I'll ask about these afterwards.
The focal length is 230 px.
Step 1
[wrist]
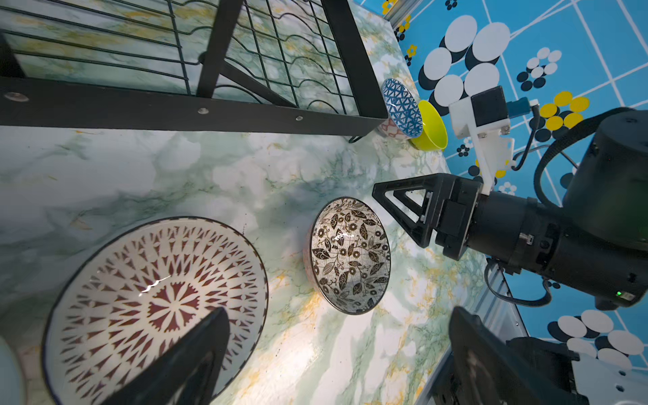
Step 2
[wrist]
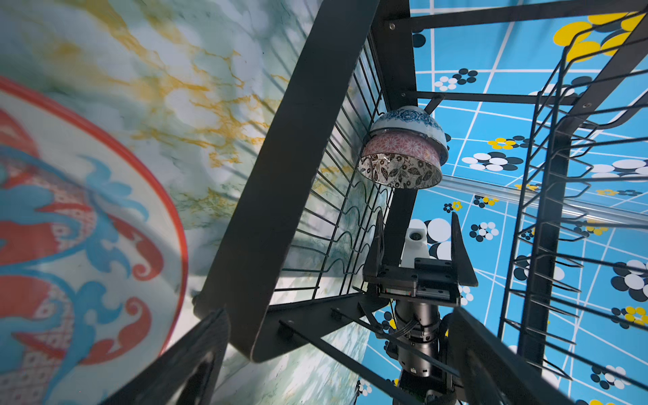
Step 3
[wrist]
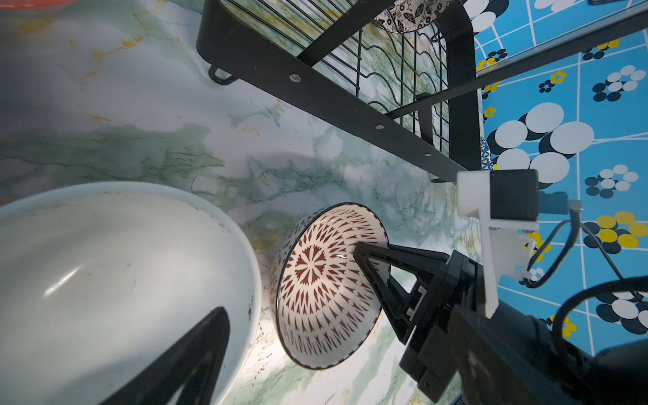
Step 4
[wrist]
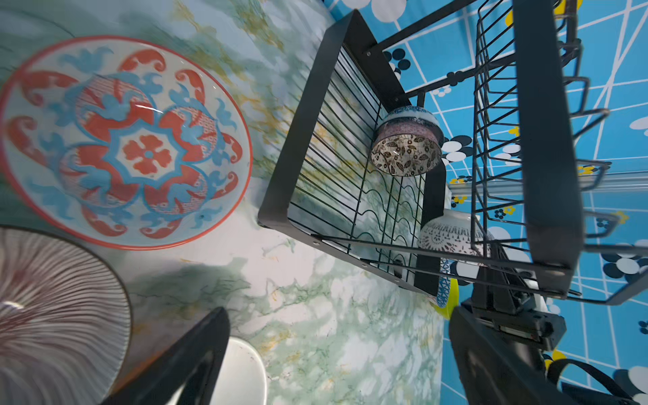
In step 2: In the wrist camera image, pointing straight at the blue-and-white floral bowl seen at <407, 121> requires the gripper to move up.
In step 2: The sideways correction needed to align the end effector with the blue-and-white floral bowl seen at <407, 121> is 91 mm right.
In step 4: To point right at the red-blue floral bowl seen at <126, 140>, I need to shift 159 mm left and 42 mm up.
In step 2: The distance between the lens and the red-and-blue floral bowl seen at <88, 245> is 105 mm.
